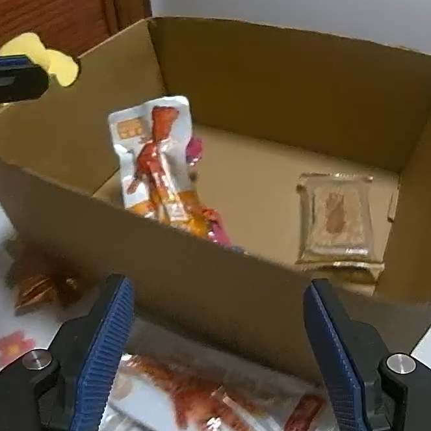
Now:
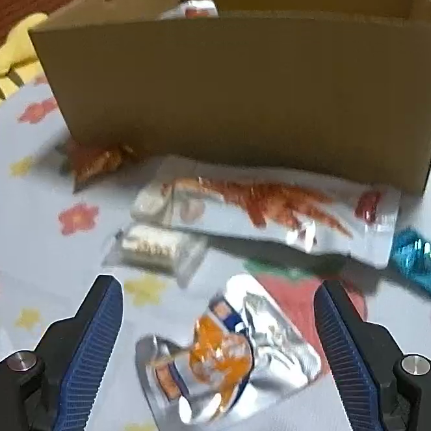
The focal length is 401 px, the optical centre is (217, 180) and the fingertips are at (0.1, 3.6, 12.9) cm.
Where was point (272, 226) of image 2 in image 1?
[193, 430]
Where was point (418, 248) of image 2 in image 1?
out of view
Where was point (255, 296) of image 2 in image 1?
out of view
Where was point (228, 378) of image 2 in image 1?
out of view
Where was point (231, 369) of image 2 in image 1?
out of view
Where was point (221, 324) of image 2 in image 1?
out of view
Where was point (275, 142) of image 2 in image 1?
[215, 330]
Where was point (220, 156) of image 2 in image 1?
[159, 314]
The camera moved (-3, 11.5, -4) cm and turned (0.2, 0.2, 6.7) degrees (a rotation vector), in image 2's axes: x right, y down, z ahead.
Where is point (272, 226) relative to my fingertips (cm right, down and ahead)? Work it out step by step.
In image 1: (193, 430)
Lens distortion: too large to triangulate
Depth by eye ≈ 23.2 cm
Right of the camera = (x − centre x) × depth ÷ focal length = (272 − 217) × 23.2 ÷ 401 = 3.2 cm
Down from the camera = (y − centre y) × depth ÷ focal length = (226 − 180) × 23.2 ÷ 401 = 2.7 cm
Offset = (right, down, depth) − fingertips = (3.2, 2.7, 23.2) − (0.1, 3.6, 12.9) = (3.1, -0.9, 10.3) cm
If I closed now, would that point be between the fingertips? no
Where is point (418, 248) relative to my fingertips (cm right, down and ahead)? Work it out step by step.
In image 1: out of view, so can't triangulate
Depth by eye ≈ 20.2 cm
Right of the camera ≈ 11.2 cm
Down from the camera ≈ 3.8 cm
Offset = (right, down, depth) − fingertips = (11.2, 3.8, 20.2) − (0.1, 3.6, 12.9) = (11.1, 0.2, 7.3) cm
If I closed now, would that point be between the fingertips? no
